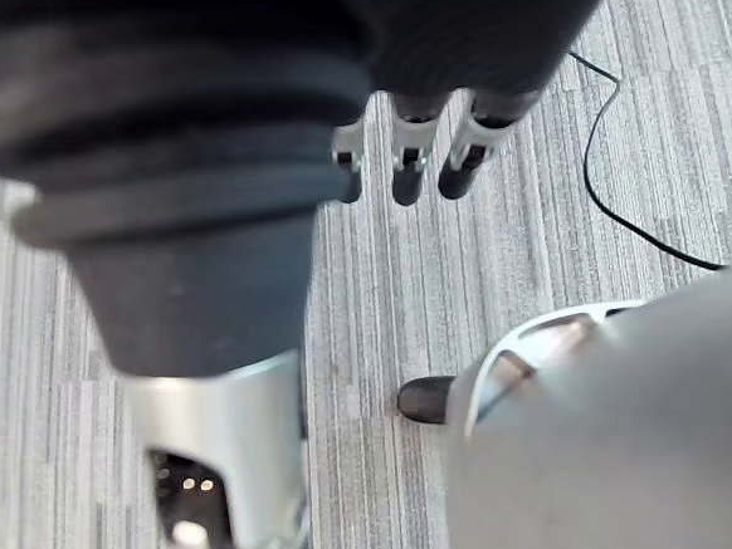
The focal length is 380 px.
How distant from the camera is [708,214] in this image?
511mm

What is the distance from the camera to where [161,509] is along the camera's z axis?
0.232 ft

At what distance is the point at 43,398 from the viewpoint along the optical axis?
2.360 feet

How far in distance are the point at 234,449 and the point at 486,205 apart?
56.8cm

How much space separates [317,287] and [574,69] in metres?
0.506

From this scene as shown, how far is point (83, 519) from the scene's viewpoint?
2.137ft

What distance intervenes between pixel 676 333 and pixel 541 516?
8.1 cm

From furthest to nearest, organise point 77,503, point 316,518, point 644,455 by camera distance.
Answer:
point 77,503 > point 316,518 > point 644,455

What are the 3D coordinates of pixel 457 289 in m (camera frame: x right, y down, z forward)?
(0.133, 0.023, 0.567)

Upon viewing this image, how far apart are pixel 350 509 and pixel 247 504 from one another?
1.844ft

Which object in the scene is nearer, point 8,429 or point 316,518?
point 316,518

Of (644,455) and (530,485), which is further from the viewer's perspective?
(530,485)

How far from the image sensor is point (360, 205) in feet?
2.058

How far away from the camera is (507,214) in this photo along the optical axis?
571mm

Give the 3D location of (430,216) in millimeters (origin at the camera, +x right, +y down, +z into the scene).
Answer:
(99, -89, 596)

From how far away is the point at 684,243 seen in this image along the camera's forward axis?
51.2 centimetres

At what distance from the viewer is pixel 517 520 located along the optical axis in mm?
150

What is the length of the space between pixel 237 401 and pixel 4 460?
1045 millimetres

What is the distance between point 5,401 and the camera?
744 mm

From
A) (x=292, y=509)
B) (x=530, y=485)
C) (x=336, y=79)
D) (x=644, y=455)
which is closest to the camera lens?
(x=336, y=79)

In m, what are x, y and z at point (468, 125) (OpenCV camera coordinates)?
(0.036, -0.053, 0.139)

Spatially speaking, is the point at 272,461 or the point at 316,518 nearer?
the point at 272,461

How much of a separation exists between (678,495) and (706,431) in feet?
0.061
